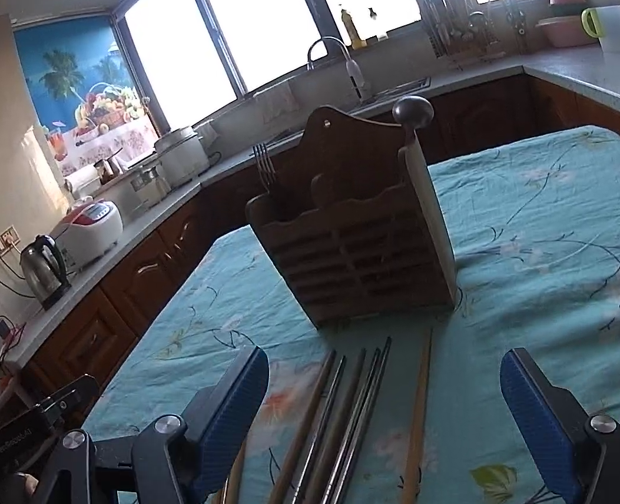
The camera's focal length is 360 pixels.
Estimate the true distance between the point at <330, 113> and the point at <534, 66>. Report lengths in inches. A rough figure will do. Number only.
37
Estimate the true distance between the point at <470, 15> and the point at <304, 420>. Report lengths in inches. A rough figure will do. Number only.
62
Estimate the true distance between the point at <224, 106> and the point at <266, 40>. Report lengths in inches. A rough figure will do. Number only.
19
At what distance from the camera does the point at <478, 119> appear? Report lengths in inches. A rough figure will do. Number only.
43
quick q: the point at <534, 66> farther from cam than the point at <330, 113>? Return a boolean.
true
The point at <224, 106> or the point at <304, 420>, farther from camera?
point at <224, 106>
